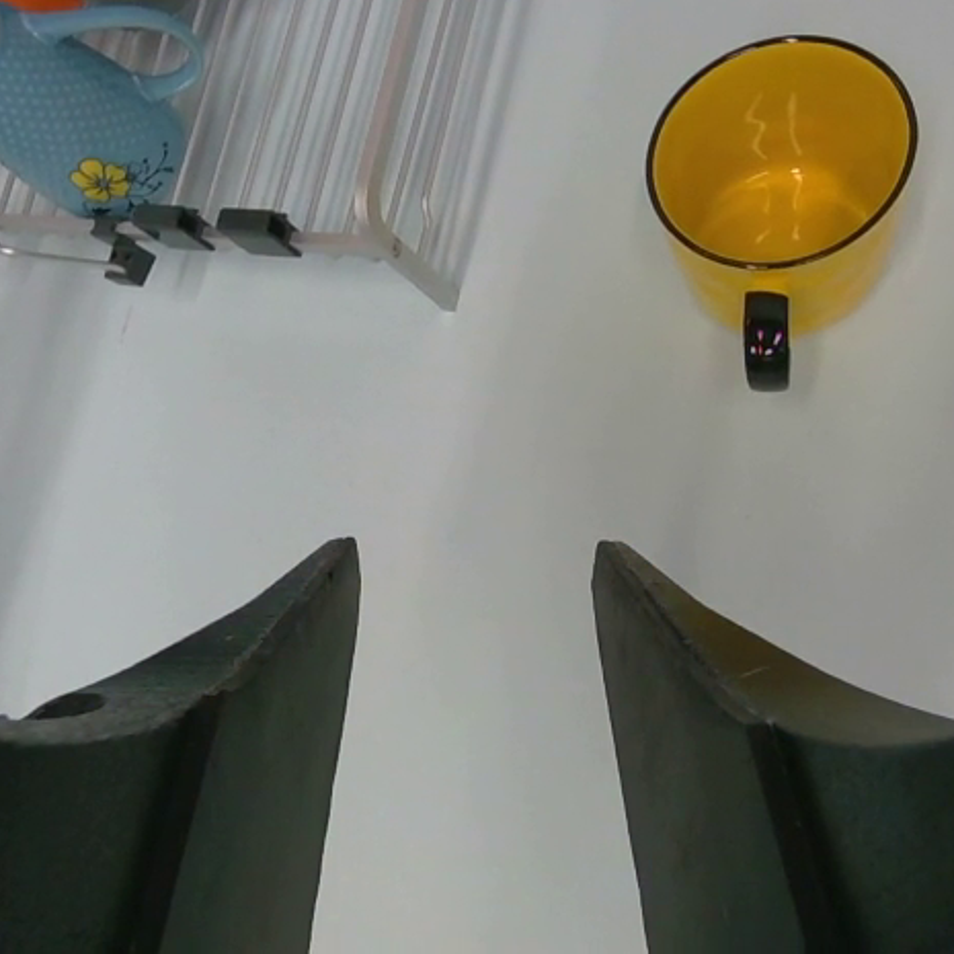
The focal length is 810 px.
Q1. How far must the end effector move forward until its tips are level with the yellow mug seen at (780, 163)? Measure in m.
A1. That'd be 0.229 m.

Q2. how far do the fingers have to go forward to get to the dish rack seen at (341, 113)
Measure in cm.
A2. The dish rack seen at (341, 113) is 35.9 cm ahead.

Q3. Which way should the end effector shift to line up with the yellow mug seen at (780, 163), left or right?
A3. It's right for the yellow mug seen at (780, 163).

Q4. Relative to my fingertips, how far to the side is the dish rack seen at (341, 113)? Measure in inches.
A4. It comes to 3.1 in left.

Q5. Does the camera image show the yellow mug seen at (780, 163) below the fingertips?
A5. No.

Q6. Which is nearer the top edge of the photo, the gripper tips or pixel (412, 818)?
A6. The gripper tips are closer to the top edge than pixel (412, 818).

